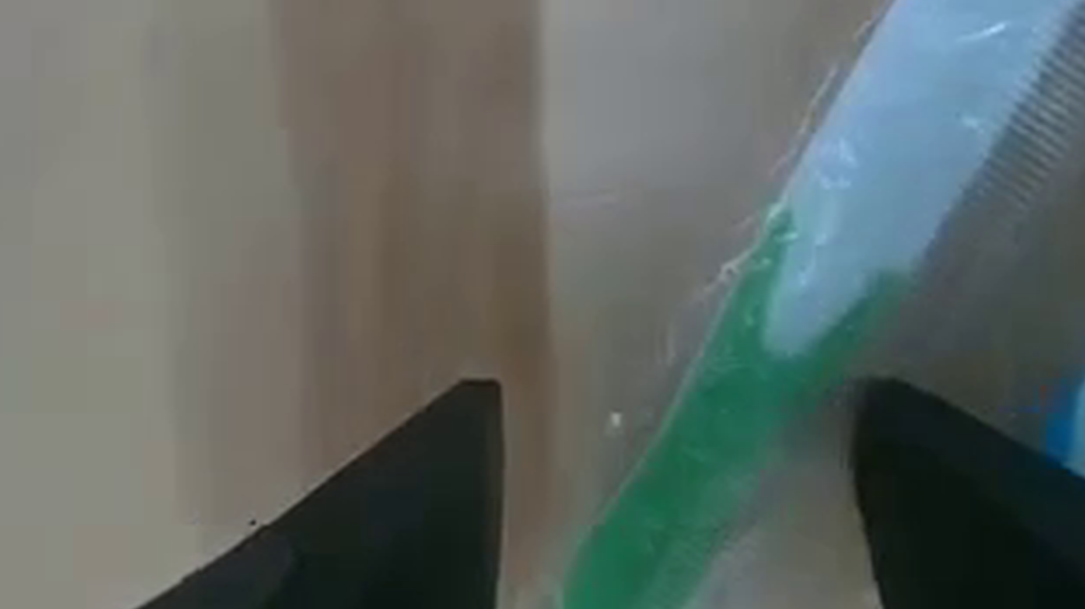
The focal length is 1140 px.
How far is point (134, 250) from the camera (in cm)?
11.7
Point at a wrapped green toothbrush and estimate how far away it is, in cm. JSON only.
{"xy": [876, 239], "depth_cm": 10.0}
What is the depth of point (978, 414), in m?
0.10
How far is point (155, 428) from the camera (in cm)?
12.0
